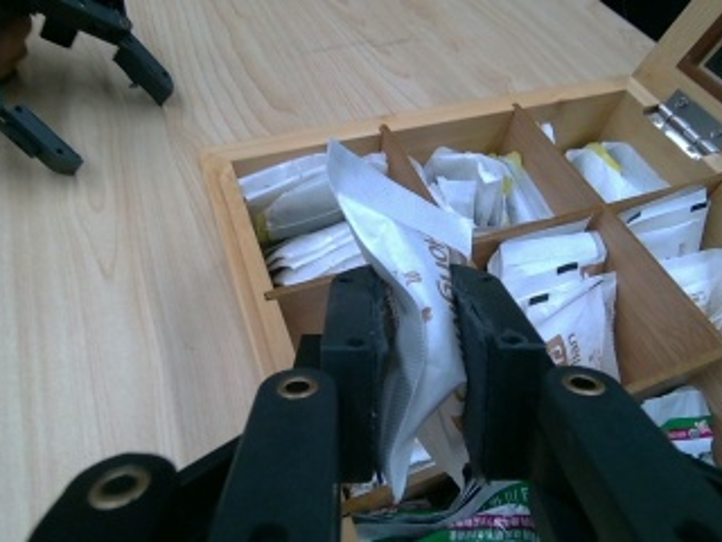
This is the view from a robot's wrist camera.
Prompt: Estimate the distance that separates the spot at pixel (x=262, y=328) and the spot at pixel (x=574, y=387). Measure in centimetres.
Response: Approximately 11 cm

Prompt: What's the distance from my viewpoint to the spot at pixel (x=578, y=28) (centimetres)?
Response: Approximately 44 cm

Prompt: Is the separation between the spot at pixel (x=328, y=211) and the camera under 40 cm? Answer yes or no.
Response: Yes

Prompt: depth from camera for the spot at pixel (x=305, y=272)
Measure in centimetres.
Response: Approximately 20 cm

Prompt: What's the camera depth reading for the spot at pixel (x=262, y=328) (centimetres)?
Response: Approximately 16 cm

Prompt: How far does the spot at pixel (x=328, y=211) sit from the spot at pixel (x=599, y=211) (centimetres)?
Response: Approximately 11 cm

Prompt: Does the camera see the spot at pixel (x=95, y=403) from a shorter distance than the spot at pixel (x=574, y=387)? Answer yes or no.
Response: No

